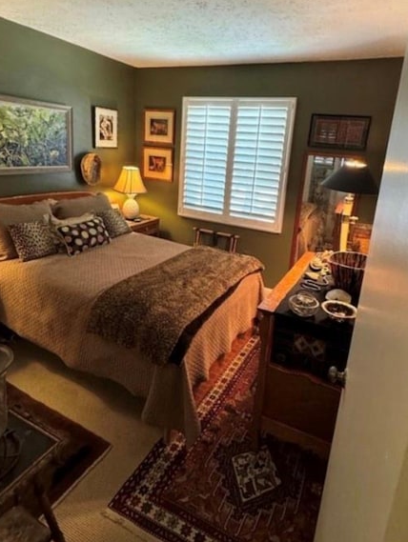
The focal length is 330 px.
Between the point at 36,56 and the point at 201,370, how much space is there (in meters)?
3.05

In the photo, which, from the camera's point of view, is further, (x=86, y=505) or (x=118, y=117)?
(x=118, y=117)

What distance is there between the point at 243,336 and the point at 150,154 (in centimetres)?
261

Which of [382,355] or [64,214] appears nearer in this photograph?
[382,355]

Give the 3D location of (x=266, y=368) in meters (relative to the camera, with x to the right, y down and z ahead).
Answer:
(0.33, 0.49, 1.75)

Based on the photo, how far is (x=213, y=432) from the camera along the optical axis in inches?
79.5

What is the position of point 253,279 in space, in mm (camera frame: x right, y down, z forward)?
(412, 49, 2700)

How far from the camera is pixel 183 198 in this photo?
4054mm

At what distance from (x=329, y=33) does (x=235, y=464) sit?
9.53 feet

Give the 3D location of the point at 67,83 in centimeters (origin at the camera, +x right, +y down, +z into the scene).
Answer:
(-137, -191, 314)

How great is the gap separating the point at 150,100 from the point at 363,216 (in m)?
2.85

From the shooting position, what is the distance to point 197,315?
1977mm

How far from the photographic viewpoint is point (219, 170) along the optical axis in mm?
3703

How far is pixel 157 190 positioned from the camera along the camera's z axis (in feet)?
13.8

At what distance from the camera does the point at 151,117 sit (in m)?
3.92

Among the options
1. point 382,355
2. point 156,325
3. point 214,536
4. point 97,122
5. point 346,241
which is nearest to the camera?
point 382,355

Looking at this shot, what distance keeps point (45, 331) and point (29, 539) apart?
46.3 inches

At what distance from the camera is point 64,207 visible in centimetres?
311

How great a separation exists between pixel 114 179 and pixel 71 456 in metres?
3.03

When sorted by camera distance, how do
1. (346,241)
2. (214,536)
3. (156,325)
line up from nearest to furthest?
(214,536)
(156,325)
(346,241)

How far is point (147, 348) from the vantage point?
6.00 ft

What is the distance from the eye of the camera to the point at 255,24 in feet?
7.01
